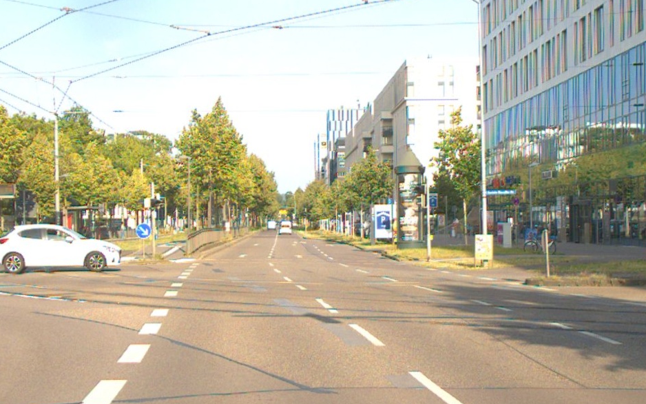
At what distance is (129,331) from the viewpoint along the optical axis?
15294mm

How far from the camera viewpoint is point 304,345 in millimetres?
13499

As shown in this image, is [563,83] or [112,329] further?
[563,83]

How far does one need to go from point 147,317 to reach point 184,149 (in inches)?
1861

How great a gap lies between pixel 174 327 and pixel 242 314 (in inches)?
96.3

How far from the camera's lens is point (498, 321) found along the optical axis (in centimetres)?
1676

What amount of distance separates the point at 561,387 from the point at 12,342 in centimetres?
723

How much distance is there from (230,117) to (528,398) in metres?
67.2

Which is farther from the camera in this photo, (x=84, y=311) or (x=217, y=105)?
(x=217, y=105)

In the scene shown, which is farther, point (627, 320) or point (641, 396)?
point (627, 320)

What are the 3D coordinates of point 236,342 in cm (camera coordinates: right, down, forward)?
(-109, 167, 1390)

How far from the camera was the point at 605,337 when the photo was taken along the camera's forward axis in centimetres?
1432

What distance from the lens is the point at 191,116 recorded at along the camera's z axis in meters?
66.0

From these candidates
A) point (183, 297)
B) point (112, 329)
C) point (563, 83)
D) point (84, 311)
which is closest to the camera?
point (112, 329)

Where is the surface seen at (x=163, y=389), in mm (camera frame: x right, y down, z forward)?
(-1447, 1616, 10018)

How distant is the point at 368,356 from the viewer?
12.4m

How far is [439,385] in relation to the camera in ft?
33.9

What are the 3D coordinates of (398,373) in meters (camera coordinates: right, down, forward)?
(0.76, 1.63, 11.11)

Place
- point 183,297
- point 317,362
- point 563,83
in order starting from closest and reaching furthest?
point 317,362 → point 183,297 → point 563,83

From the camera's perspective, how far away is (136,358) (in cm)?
1238

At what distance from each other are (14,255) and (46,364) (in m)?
24.5

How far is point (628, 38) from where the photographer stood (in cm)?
6369

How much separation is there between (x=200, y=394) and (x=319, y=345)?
12.6ft
